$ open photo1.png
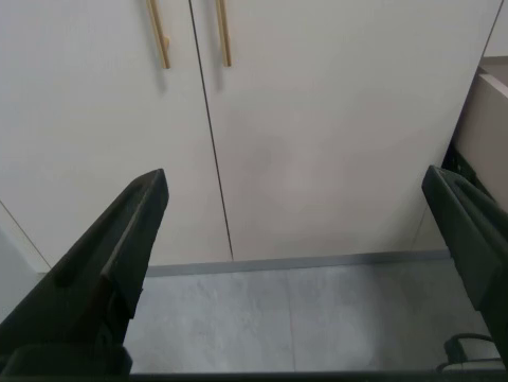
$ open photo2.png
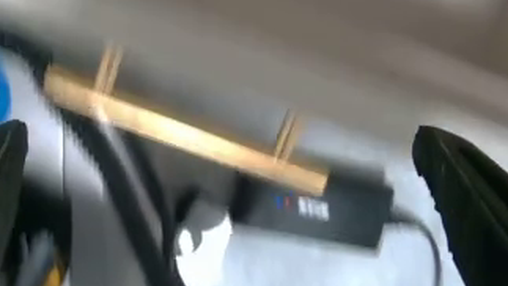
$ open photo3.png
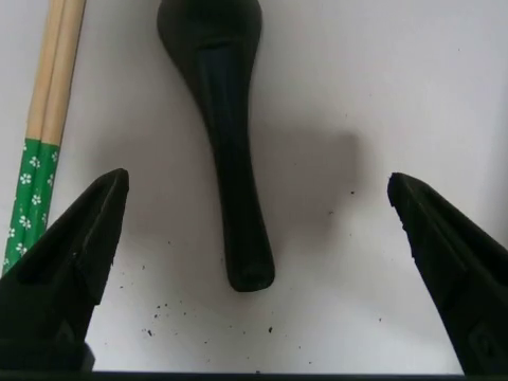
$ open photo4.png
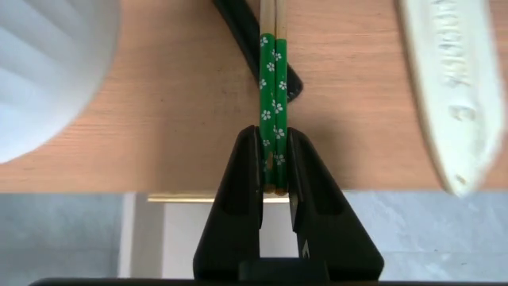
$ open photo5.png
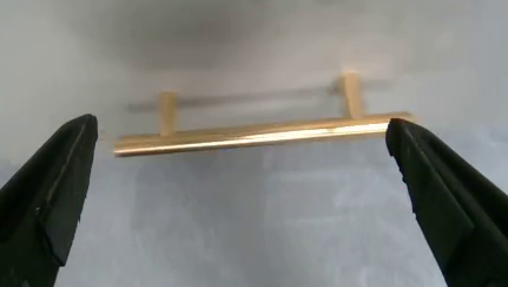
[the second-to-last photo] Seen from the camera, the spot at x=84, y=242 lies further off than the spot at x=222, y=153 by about 75.3 cm.
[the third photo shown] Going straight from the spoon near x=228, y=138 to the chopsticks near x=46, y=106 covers 8.6 cm.
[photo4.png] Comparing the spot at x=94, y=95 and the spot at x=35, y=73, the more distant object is the spot at x=94, y=95.
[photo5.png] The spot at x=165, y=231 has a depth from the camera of 62.6 cm.
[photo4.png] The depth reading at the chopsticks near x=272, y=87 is 12.5 cm.
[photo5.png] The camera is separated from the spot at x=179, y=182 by 64.8 cm.
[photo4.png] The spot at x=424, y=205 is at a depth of 90.6 cm.
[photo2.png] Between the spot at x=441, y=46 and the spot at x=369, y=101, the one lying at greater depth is the spot at x=441, y=46.
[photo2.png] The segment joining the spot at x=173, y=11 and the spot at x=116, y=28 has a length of 1.9 cm.
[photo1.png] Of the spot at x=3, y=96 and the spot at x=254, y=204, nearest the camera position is the spot at x=3, y=96.
